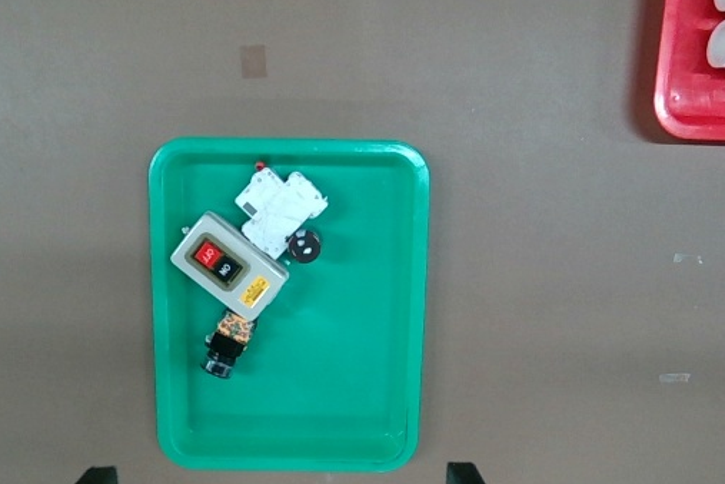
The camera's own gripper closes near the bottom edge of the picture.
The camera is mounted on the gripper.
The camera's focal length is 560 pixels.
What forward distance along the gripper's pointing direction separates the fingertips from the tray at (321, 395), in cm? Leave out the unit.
40.9

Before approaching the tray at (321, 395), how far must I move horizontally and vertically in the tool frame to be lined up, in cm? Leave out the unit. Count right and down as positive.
[1.0, 11.1]

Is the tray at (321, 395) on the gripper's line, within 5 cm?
no

